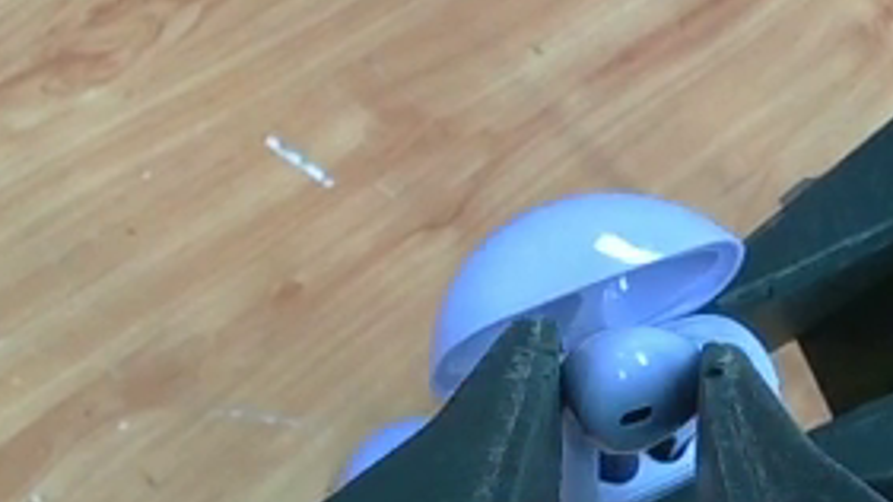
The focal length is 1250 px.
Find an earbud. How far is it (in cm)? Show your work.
Location: (630, 376)
Endpoints: (632, 328), (632, 452)
Apparent span = 452 - 328 = 124 px
True span: about 1.4 cm
Distance = focal length * true span / apparent span = 1250 * 1.4 / 124 = 14.1 cm
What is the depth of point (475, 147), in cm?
43.8
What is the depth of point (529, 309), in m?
0.157
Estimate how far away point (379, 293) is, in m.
0.395
